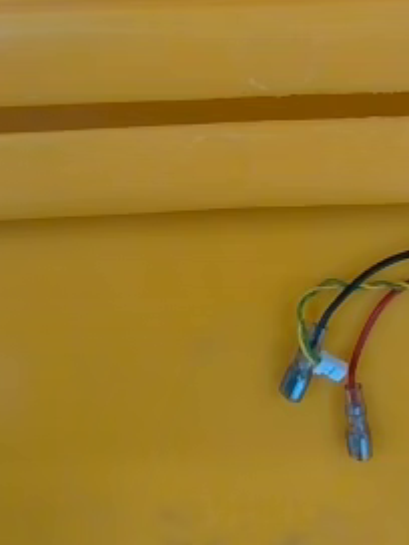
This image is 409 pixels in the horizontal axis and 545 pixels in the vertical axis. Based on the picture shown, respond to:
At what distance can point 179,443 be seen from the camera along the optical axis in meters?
0.23

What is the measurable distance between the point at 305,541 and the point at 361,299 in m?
0.08

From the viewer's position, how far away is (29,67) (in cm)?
14.1

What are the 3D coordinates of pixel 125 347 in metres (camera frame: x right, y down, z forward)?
(-0.022, 0.021, 0.221)

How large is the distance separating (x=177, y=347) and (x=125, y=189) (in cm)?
8.4

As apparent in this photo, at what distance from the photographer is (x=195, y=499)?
0.762 ft

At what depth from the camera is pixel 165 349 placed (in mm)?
220

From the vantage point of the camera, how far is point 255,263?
213mm

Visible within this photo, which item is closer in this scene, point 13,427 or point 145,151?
point 145,151

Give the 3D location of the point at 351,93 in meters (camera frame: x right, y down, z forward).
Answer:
(0.025, -0.030, 0.138)

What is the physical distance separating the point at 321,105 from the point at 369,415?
11.2 cm

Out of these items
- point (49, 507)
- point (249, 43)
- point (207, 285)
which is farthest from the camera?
point (49, 507)

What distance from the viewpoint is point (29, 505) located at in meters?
0.24

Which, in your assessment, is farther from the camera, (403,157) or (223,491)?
(223,491)

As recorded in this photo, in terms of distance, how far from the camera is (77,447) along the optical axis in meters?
0.23

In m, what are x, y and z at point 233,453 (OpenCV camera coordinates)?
(0.009, 0.053, 0.228)

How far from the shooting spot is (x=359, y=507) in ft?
0.76

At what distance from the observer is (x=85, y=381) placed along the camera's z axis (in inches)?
8.84

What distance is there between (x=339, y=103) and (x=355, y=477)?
5.04 inches

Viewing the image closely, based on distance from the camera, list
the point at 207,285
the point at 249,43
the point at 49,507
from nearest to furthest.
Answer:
the point at 249,43, the point at 207,285, the point at 49,507

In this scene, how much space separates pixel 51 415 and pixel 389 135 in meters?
0.13

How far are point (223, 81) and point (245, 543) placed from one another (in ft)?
0.49
